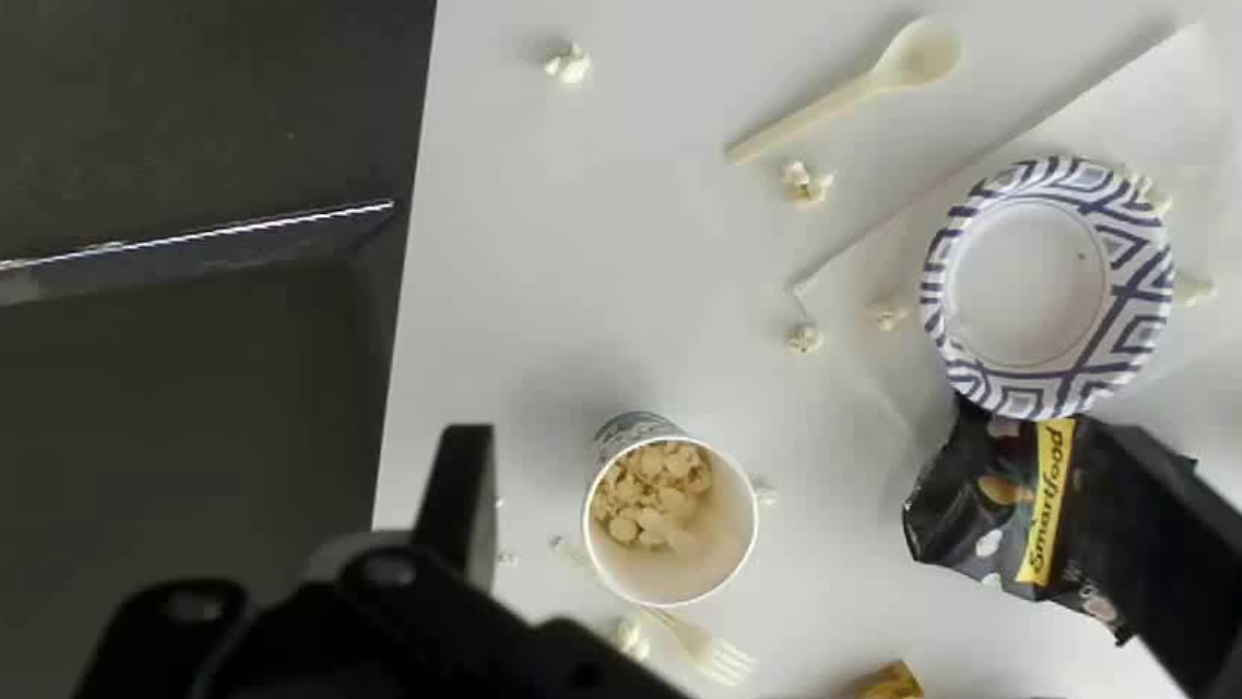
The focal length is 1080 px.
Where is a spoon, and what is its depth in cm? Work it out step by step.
Location: (849, 90)
Opposite edges: (725, 150), (954, 36)
Apparent size = √((954 − 725)² + (150 − 36)²) = 256 px
Real size ≈ 14.6 cm
Depth = focal length × real size / apparent size = 1080 × 14.6 / 256 = 61.6 cm
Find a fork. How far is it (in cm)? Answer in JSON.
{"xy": [700, 646], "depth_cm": 67.1}
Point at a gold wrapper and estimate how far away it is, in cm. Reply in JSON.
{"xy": [888, 684], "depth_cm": 68.2}
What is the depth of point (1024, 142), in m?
0.632
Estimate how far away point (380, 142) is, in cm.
135.0
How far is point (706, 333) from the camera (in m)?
0.636
